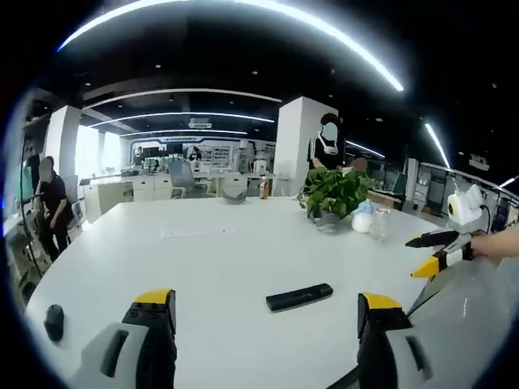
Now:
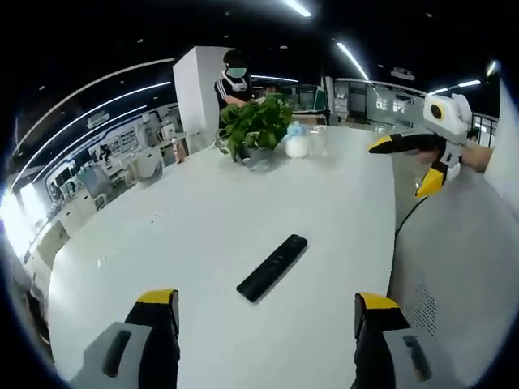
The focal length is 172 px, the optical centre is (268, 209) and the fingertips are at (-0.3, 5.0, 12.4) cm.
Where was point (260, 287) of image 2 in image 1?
[283, 305]
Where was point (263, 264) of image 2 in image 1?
[292, 292]
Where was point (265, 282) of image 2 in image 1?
[288, 303]
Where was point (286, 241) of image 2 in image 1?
[317, 286]
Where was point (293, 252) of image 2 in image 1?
[319, 294]
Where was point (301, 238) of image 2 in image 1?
[329, 288]
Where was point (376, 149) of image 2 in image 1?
[411, 243]
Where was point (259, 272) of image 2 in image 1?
[287, 296]
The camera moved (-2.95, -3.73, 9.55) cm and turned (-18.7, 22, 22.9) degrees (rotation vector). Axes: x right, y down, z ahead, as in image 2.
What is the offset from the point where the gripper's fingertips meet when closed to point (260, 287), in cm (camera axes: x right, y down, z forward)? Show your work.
In image 1: (283, 305)
Lens distortion: too large to triangulate
Depth ≈ 24.0 cm
Right of the camera ≈ -1.2 cm
Down from the camera ≈ 11.7 cm
From the fingertips = (right, down, depth) − fingertips = (-1.2, 11.7, 24.0) − (-0.3, 5.0, 12.4) = (-0.9, 6.7, 11.6) cm
Is that point where the fingertips would close? no
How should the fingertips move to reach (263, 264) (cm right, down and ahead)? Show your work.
In image 1: (292, 292)
Lens distortion: too large to triangulate
Depth ≈ 27.3 cm
Right of the camera ≈ -0.9 cm
Down from the camera ≈ 9.1 cm
From the fingertips = (right, down, depth) − fingertips = (-0.9, 9.1, 27.3) − (-0.3, 5.0, 12.4) = (-0.6, 4.1, 14.9) cm
Is that point where the fingertips would close? no
